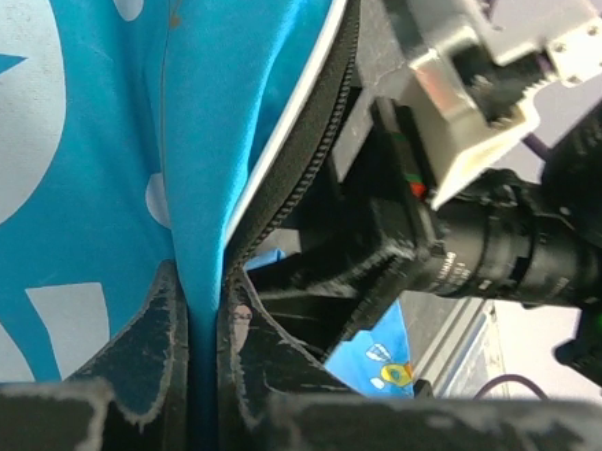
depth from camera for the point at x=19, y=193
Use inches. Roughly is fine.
About 9 inches.
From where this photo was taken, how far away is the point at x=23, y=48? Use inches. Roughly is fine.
About 9 inches.
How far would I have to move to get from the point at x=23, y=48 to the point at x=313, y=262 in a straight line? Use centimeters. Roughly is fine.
About 15 centimeters.
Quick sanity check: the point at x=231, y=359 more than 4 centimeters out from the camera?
Yes.
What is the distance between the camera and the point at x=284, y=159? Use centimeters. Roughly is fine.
About 13 centimeters.
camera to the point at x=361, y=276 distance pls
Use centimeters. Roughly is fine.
About 22 centimeters.
